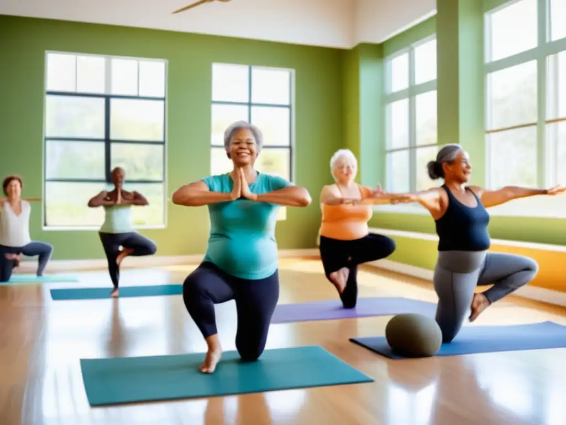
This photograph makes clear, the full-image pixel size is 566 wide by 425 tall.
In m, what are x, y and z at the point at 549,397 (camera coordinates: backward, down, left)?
(-2.50, 0.75, -1.09)

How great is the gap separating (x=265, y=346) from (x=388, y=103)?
241 inches

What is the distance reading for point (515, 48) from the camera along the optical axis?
6234mm

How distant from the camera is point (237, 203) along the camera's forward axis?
2.99 metres

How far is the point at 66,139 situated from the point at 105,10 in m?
1.77

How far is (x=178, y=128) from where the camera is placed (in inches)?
339

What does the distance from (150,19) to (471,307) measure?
625 cm

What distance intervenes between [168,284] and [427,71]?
423 cm

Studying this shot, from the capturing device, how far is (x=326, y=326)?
13.4 ft

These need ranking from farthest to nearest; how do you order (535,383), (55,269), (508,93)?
(55,269) → (508,93) → (535,383)

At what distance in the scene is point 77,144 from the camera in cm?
827

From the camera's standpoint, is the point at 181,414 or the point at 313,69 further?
the point at 313,69

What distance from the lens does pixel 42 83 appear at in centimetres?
800

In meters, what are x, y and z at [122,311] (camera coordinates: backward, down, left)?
(-4.73, 0.77, 1.24)

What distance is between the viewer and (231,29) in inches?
337

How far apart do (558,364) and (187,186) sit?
79.7 inches

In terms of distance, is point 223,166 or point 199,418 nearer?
point 199,418

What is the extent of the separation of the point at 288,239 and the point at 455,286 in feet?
19.5

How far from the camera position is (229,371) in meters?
2.90

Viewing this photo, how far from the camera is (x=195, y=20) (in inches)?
331

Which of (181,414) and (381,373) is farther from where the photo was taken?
(381,373)

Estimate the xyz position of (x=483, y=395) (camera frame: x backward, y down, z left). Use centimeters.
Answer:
(-254, 76, -83)

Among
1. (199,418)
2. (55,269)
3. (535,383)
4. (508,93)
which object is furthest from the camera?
(55,269)
